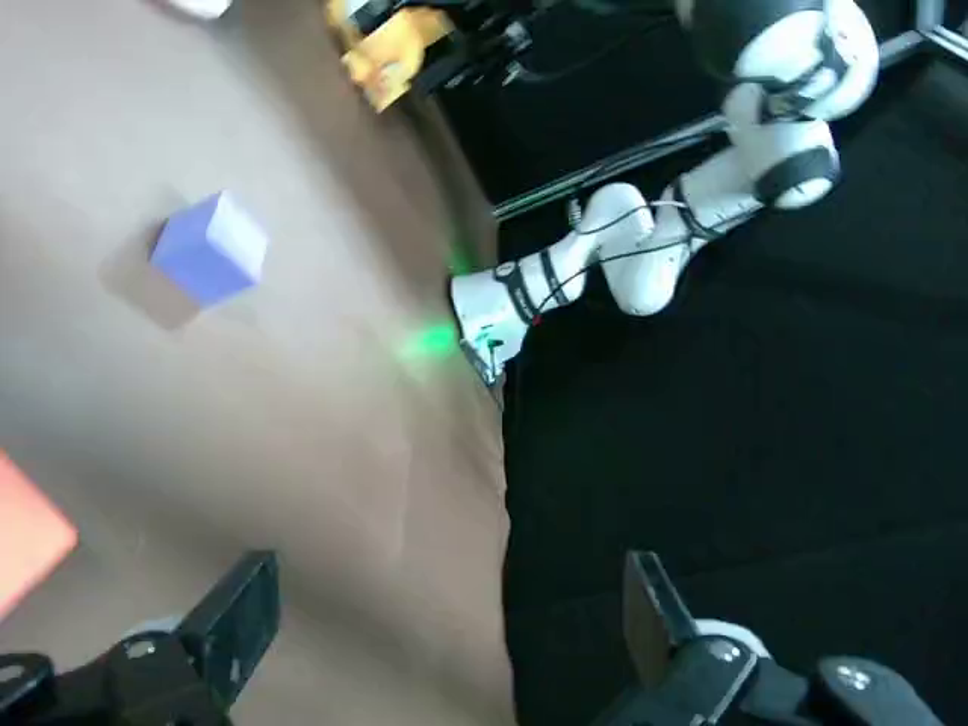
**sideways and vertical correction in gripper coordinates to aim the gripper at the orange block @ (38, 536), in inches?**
left 8.2 and down 1.7

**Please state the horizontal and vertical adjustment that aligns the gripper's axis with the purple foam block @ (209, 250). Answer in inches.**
left 8.4 and up 4.2

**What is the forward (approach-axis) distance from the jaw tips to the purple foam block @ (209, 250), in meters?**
0.312

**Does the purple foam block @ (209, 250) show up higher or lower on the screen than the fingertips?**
higher

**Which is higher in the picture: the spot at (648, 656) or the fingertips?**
the fingertips

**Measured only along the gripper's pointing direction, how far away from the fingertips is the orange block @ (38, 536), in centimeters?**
11.3

